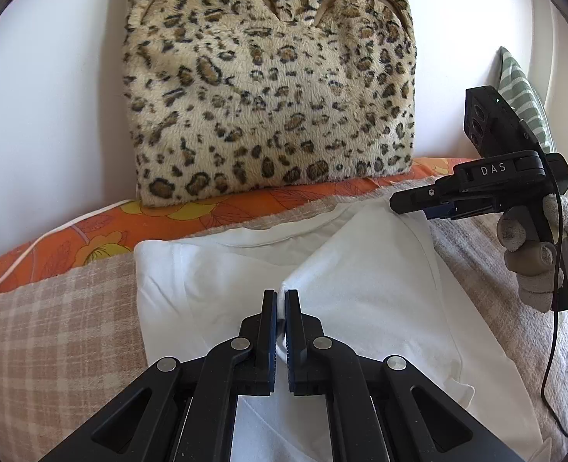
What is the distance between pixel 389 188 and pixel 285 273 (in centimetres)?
18.2

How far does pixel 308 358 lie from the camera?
0.073 meters

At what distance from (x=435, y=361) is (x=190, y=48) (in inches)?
12.41

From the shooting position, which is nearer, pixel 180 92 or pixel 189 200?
pixel 180 92

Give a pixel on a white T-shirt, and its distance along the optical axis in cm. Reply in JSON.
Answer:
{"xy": [362, 287], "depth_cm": 14.7}

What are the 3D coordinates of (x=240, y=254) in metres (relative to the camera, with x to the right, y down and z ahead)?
(-0.031, 0.017, 0.166)

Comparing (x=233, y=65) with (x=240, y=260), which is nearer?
(x=240, y=260)

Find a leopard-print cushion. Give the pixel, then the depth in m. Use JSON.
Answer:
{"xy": [269, 94], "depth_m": 0.208}

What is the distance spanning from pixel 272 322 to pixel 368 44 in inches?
11.84

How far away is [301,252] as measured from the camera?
176 mm

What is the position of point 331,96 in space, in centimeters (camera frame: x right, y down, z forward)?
(5.3, -15.1, 23.2)

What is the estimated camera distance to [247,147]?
22.1 centimetres

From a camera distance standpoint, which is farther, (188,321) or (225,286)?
(225,286)

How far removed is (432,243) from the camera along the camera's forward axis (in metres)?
0.181

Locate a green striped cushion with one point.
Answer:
[521, 91]

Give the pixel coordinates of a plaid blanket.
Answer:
[53, 326]

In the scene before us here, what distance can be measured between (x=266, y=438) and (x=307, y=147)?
0.809ft

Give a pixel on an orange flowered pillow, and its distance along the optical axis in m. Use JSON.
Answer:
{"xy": [91, 233], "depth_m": 0.187}

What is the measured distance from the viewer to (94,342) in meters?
0.110

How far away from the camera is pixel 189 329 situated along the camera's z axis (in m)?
0.113

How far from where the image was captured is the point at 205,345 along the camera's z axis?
0.109 m

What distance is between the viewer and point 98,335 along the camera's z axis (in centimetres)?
11.4
